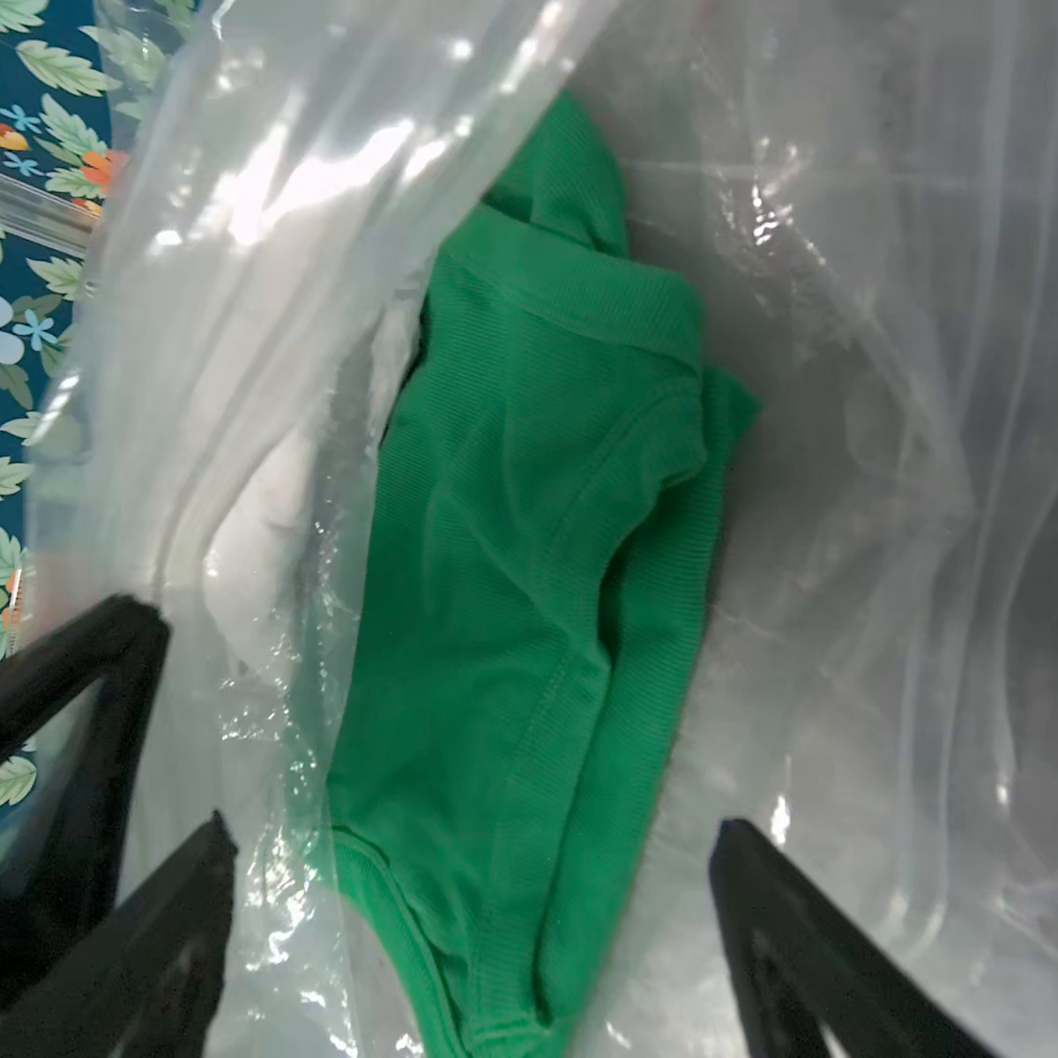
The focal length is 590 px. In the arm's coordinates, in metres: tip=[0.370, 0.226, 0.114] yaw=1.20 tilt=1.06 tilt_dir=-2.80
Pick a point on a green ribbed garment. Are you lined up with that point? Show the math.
Green ribbed garment: pixel (529, 549)
Where the gripper would land if lowered vertically: (740, 790)
Gap right in the picture ≈ -0.040 m
Gap up in the picture ≈ 0.063 m
Picture right, in the arm's axes = (cos(yaw), sin(yaw)) = (cos(1.20), sin(1.20)) = (0.362, 0.932)
Picture up, in the arm's axes = (-sin(yaw), cos(yaw)) = (-0.932, 0.362)
Move = gap right × picture right + gap up × picture up = -0.040 × (0.362, 0.932) + 0.063 × (-0.932, 0.362) = (-0.073, -0.014) m
New position = tip + move = (0.370, 0.226) + (-0.073, -0.014) = (0.297, 0.212) m
Distance to move = √((-0.073)² + (-0.014)²) = 0.074 m
Lined up (within 0.02 m)? 0.074 ≥ 0.02, so no
